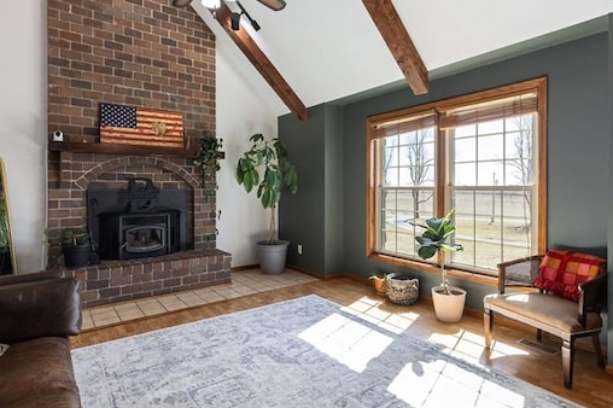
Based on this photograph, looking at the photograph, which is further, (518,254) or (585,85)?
(518,254)

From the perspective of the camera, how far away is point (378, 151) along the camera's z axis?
4.61 meters

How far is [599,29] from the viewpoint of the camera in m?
2.60

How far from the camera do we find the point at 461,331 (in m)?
3.19

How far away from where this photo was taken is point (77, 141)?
413 cm

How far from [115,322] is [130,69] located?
117 inches

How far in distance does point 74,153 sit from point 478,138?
438 centimetres

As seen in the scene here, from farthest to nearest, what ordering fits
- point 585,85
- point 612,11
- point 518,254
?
point 518,254 > point 585,85 > point 612,11

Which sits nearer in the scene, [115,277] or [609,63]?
[609,63]

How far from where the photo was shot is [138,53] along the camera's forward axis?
4.50 metres

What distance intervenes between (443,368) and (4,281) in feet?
9.43

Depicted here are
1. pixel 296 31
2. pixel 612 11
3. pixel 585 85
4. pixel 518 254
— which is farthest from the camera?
pixel 296 31

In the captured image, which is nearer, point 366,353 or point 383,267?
point 366,353

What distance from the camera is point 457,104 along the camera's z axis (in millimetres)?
3588

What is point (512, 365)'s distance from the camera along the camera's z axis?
2585 millimetres

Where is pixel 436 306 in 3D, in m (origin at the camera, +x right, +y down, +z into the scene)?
(1.23, 0.96, 3.42)

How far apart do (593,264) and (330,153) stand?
10.4 ft

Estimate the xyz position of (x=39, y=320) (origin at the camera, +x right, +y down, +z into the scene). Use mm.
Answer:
(-1483, 645, 2048)

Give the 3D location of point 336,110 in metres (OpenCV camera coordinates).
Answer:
(0.41, -1.30, 4.98)

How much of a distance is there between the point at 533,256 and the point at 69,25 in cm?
532

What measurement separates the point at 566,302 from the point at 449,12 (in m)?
2.40

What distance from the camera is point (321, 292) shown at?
4364mm

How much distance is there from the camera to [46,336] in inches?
81.9
